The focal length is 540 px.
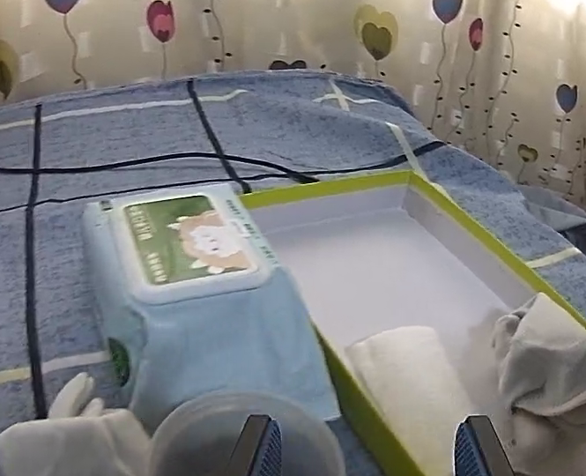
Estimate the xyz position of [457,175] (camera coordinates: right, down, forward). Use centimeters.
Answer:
(14.9, -5.9, 47.8)

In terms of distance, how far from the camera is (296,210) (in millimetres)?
380

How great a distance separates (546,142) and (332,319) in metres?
0.675

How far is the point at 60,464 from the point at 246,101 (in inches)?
17.09

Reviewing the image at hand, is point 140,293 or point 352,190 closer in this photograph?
point 140,293

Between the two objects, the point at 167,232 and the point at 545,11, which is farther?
the point at 545,11

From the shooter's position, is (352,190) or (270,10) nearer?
(352,190)

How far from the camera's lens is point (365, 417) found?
237 mm

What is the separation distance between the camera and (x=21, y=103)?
1.680ft

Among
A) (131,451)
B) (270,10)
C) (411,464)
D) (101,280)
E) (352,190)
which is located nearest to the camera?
(131,451)

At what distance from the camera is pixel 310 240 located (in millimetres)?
375

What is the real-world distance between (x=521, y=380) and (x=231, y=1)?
0.537 m

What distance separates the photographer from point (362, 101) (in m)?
0.589

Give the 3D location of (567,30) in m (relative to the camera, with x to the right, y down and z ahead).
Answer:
(0.400, -0.325, 0.698)

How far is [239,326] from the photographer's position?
23.0 centimetres

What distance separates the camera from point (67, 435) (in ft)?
0.595

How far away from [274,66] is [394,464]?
518mm

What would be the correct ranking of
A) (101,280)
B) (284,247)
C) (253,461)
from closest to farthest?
(253,461)
(101,280)
(284,247)

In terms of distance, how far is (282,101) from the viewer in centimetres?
53.6

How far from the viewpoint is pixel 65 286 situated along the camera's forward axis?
317mm

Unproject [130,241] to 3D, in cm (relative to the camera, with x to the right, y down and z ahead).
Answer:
(-7.9, 0.0, 25.7)

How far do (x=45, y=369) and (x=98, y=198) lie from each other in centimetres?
16.3

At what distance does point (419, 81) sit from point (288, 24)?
20.0 cm
